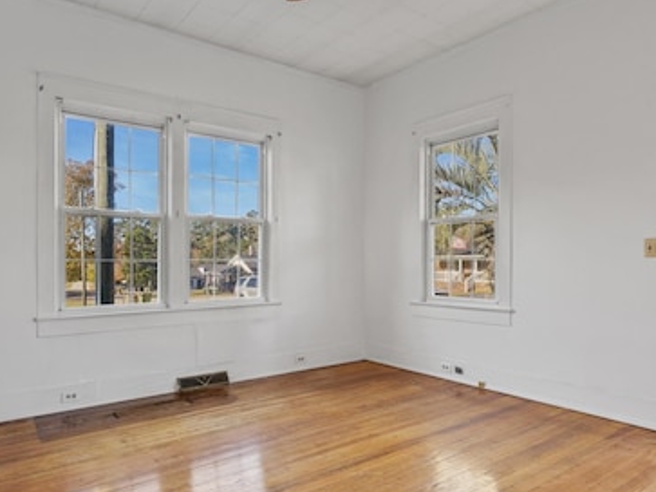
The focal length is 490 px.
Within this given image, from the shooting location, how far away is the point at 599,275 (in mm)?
3568

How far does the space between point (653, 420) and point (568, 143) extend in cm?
203

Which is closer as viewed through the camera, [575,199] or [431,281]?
[575,199]

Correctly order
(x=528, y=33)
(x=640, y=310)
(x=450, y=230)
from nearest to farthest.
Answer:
(x=640, y=310), (x=528, y=33), (x=450, y=230)

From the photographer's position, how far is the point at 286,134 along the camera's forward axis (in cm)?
501

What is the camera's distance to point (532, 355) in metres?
3.94

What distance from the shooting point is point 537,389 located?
12.7 feet

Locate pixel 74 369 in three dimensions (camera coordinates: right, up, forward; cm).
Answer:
(-194, -95, 370)

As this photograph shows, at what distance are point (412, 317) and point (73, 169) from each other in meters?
3.36

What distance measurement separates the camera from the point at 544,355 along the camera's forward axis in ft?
12.7

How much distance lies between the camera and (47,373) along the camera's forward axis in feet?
11.8

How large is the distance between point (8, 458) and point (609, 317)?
400 cm

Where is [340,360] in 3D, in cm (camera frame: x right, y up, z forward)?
(14, -126, 530)

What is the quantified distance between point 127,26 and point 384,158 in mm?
2738

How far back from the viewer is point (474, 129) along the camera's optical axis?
179 inches

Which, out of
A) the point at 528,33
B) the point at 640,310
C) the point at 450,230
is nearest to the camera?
the point at 640,310

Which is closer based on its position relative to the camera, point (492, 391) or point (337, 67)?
point (492, 391)

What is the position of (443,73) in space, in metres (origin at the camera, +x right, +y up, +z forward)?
(1.10, 1.63, 4.73)

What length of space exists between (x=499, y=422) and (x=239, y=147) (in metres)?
3.32

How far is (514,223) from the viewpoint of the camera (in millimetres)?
4116

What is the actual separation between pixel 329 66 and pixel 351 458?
3784mm

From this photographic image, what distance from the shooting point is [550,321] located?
12.6 ft

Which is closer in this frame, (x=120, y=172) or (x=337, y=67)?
(x=120, y=172)
